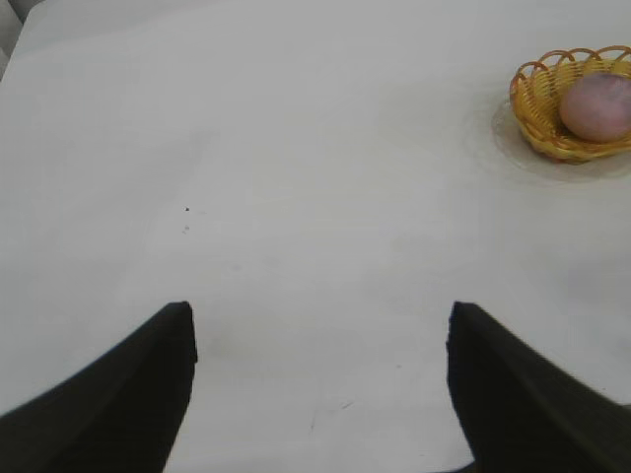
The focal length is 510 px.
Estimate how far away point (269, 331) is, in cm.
37.3
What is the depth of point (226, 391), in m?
0.349
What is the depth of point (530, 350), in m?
0.096
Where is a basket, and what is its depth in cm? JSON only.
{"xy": [537, 118], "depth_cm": 46.4}
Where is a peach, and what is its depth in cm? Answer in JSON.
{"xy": [597, 105], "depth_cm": 42.9}
